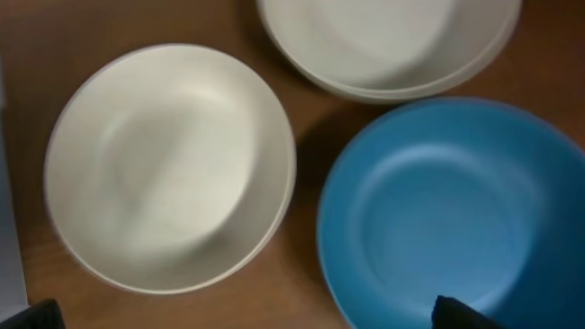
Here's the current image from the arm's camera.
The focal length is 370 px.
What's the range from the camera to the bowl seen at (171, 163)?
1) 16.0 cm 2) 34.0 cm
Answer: 2
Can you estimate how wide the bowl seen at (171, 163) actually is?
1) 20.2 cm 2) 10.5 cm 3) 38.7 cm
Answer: 1
